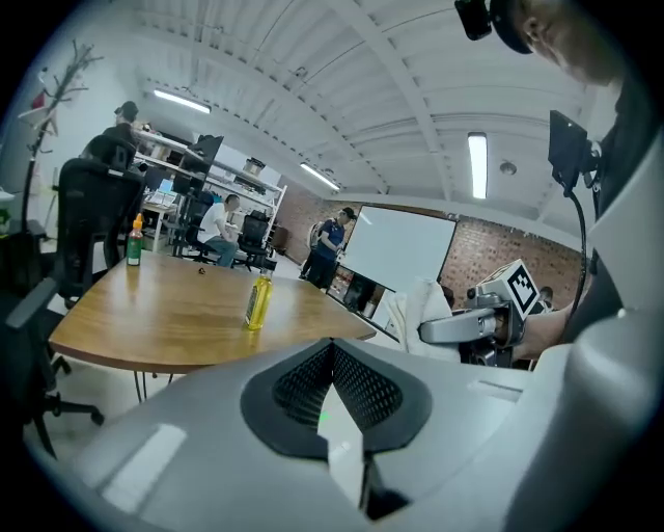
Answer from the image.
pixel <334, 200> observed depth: 4.9 m
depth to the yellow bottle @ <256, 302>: 0.4 m
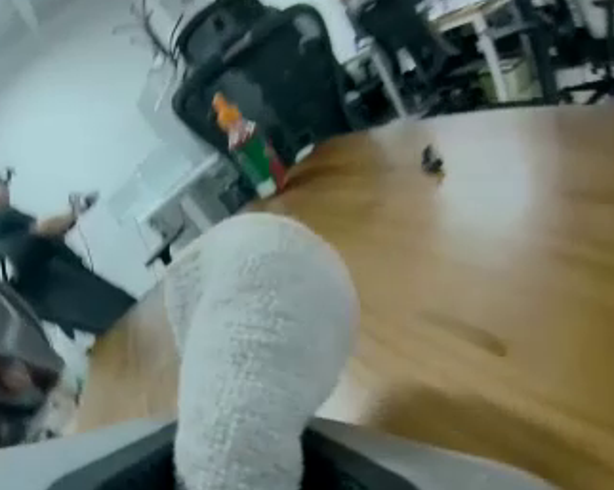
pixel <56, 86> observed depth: 1.7 m
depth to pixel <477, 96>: 2.1 m
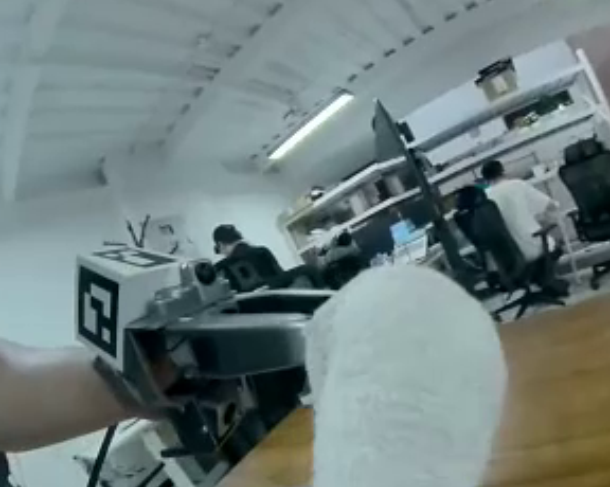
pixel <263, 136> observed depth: 4.1 m
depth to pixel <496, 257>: 2.0 m
